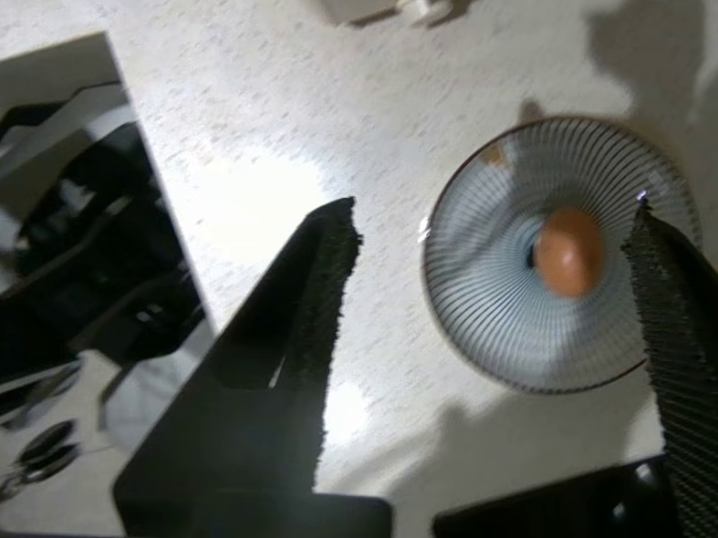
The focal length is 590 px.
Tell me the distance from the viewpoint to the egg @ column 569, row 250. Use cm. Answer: ~34 centimetres
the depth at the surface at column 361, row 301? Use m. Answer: ~0.41 metres
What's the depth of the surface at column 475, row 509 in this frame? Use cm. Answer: ~44 centimetres
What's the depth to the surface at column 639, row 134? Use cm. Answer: ~34 centimetres
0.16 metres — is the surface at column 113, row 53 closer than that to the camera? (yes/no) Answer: no
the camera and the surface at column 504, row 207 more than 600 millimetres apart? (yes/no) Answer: no
